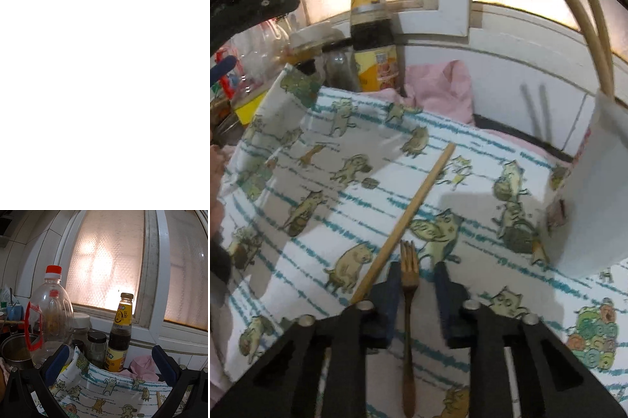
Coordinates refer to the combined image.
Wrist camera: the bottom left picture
distance from camera to the sauce bottle located at (120, 336) (cm) = 23
distance from camera to the point at (166, 351) (cm) = 24
distance from camera to the red cap located at (54, 269) (cm) = 14
distance from camera to the pink rag located at (144, 367) (cm) = 22
distance from camera to the point at (39, 248) (cm) = 27
distance from camera to the point at (139, 378) (cm) = 21
the point at (44, 295) camera distance (cm) = 14
estimated 3D distance, the point at (139, 378) to the sauce bottle located at (120, 336) (cm) = 13
